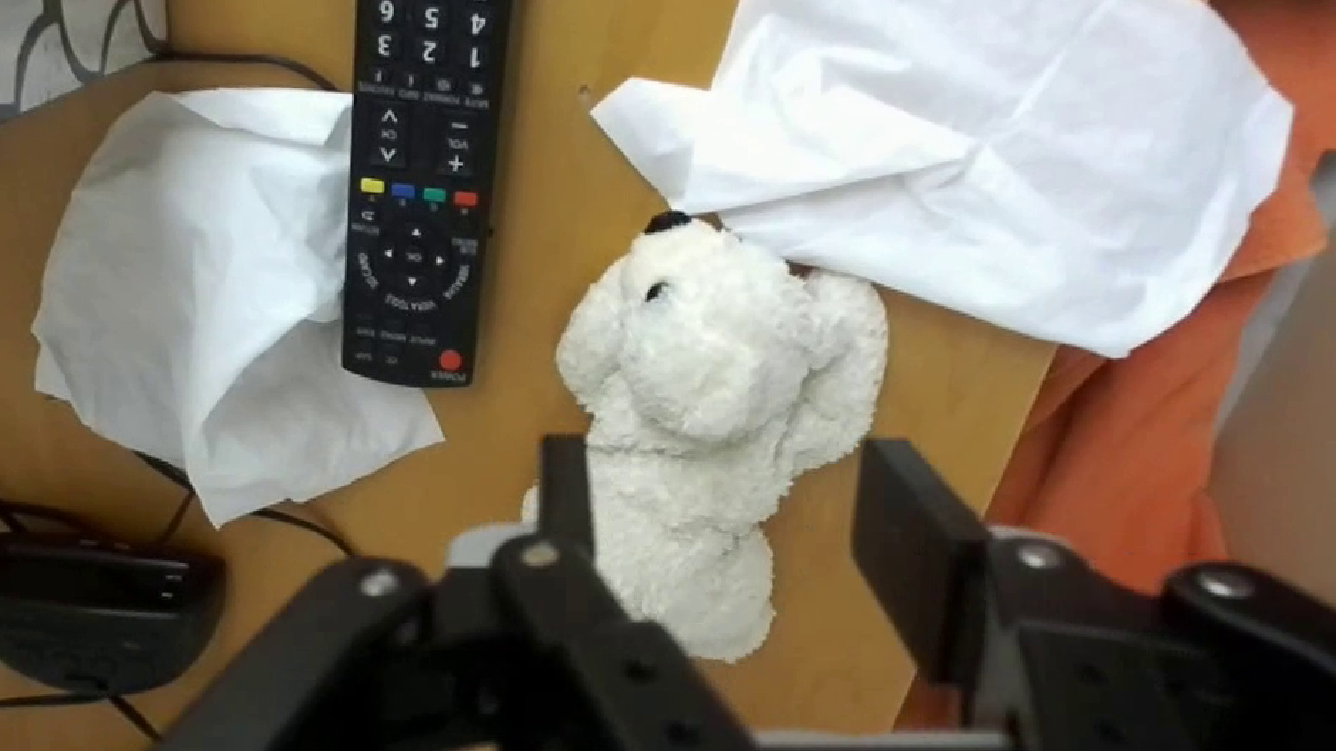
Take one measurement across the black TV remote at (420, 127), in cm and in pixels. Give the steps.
True size ≈ 5.0 cm
Edge pixels: (352, 125), (501, 131)
Size in the image = sqrt((501 - 352)^2 + (131 - 125)^2) = 149 px
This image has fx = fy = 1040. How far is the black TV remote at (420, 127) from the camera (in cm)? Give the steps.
Distance = focal length * true size / size in the image = 1040 * 5.0 / 149 = 34.9 cm
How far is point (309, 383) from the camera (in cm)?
40.8
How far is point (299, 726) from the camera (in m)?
0.093
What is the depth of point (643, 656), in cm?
9.7
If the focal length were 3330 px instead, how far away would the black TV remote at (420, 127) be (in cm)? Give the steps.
Distance = focal length * true size / size in the image = 3330 * 5.0 / 149 = 111.7 cm
